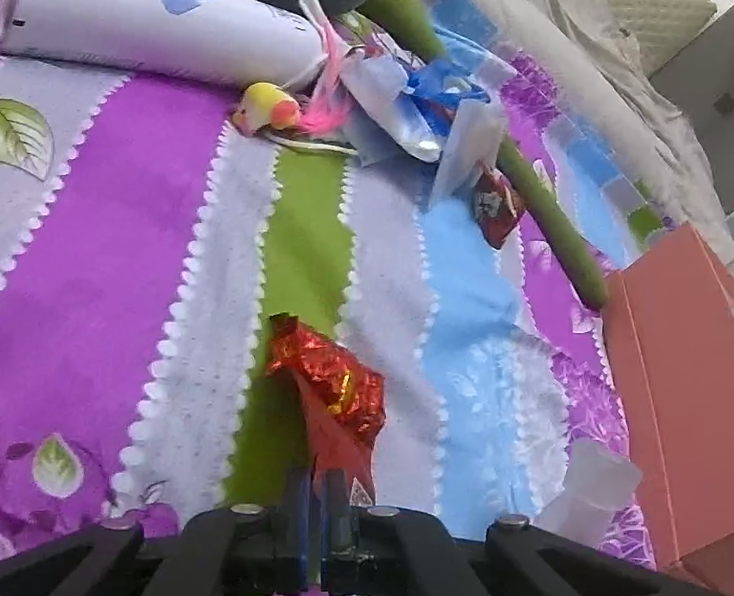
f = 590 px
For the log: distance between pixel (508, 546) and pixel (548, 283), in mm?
Roughly 412 mm
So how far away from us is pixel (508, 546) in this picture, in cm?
Roughly 9.1 cm
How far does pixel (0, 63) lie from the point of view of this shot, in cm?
Roughly 22.4 cm
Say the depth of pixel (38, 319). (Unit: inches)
Roughly 6.9 in
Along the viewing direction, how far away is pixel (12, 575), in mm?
Roughly 67 mm
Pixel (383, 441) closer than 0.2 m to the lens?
No
